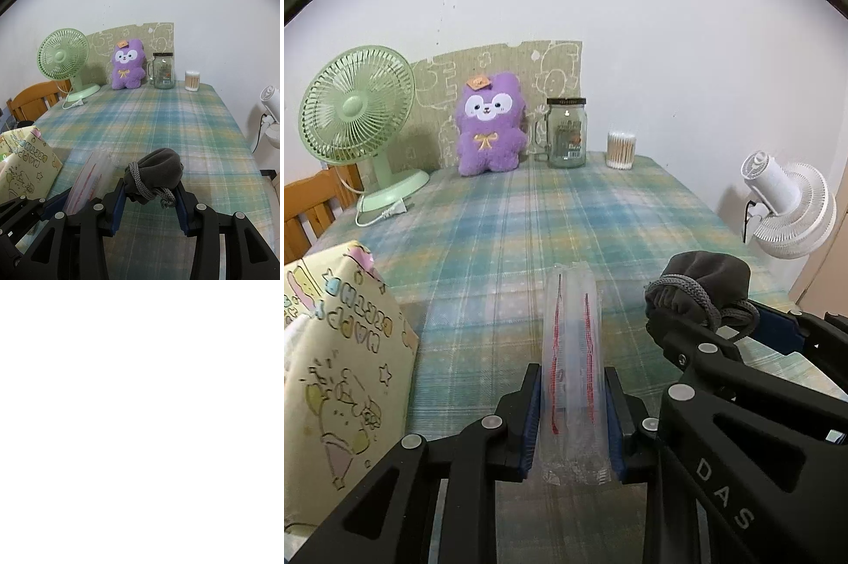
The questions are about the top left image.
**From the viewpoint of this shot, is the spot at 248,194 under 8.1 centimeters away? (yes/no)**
no

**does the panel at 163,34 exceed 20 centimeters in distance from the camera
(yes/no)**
yes

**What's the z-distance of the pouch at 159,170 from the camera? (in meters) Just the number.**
0.100

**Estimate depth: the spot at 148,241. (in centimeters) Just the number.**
12.0

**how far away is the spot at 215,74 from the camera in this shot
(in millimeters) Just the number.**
469

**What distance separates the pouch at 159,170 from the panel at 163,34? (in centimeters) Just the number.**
56.5

